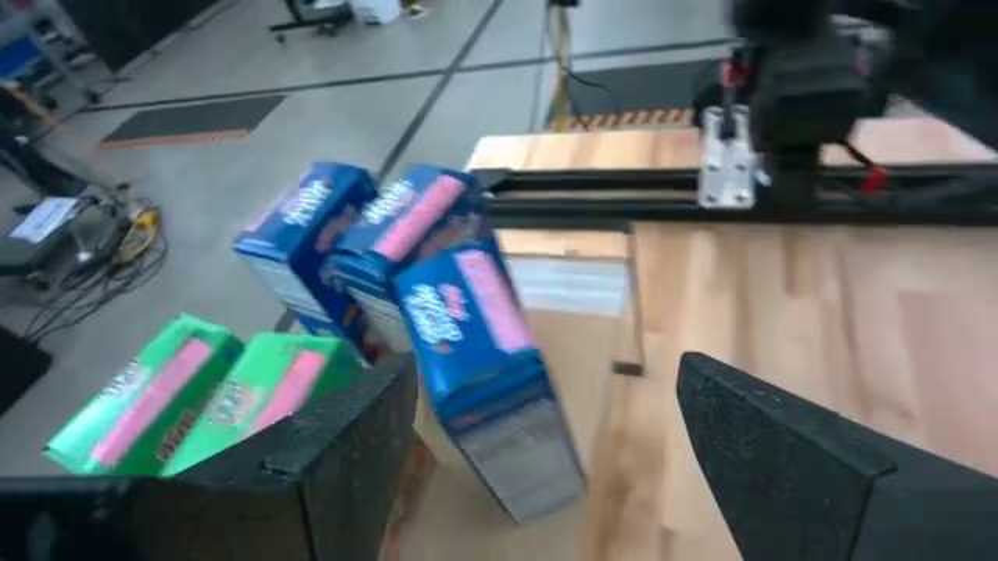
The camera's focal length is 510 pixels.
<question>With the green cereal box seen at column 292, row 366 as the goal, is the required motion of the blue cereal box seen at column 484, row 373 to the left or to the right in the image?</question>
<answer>left</answer>
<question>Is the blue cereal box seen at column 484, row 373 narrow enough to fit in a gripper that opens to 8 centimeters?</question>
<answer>Yes.</answer>
